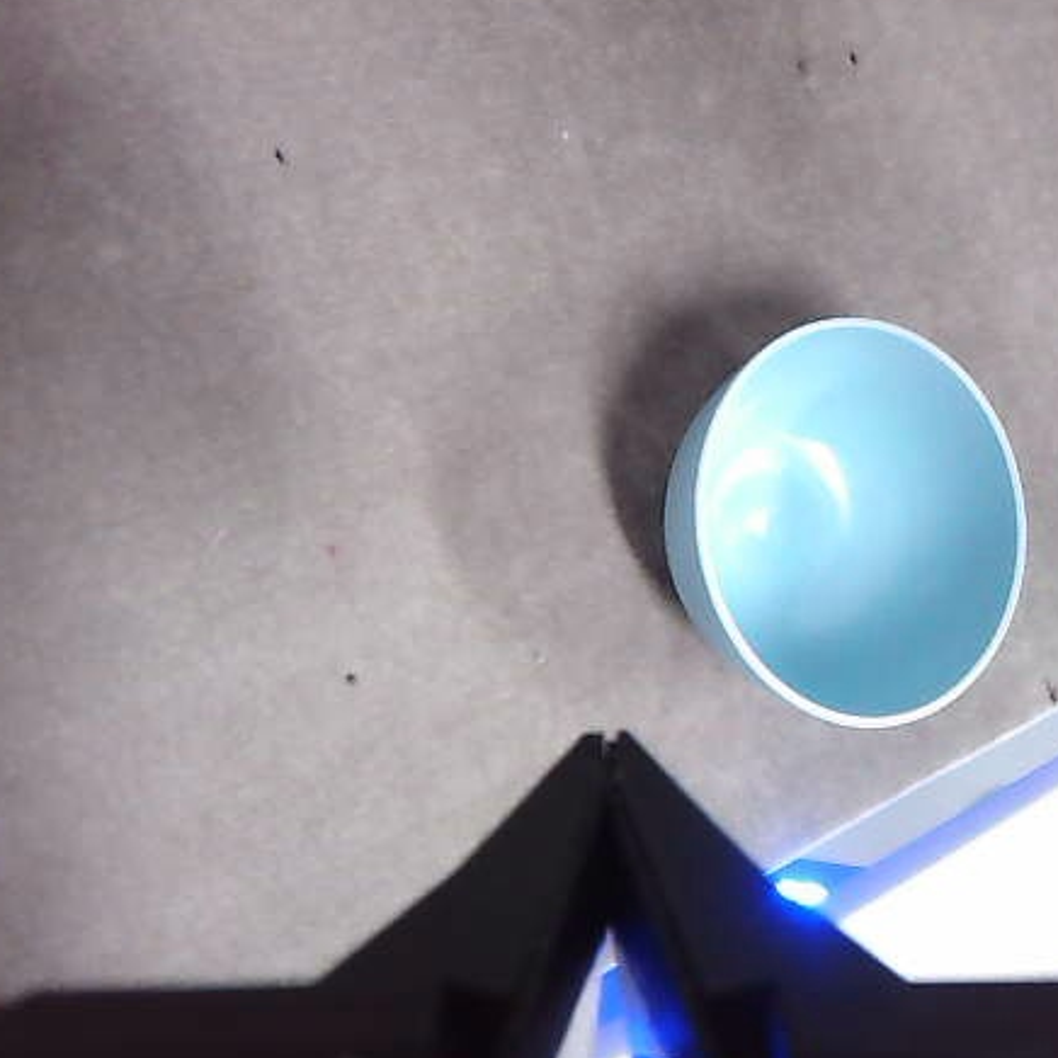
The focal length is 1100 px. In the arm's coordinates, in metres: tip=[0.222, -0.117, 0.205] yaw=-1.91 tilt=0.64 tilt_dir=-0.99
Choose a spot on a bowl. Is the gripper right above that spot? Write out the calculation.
Bowl: pixel (850, 520)
Where the gripper would land: (314, 748)
Error right in the picture ≈ 0.176 m
Error up in the picture ≈ 0.073 m
Picture right, in the arm's axes = (cos(yaw), sin(yaw)) = (cos(-1.91), sin(-1.91)) = (-0.333, -0.943)
Picture up, in the arm's axes = (-sin(yaw), cos(yaw)) = (0.943, -0.333)
Move = error right × picture right + error up × picture up = 0.176 × (-0.333, -0.943) + 0.073 × (0.943, -0.333) = (0.010, -0.190) m
Goal = tip + move = (0.222, -0.117) + (0.010, -0.190) = (0.232, -0.307) m
Length of the move = √(0.010² + (-0.190)²) = 0.190 m
Lined up (within 0.02 m)? 0.190 ≥ 0.02, so no
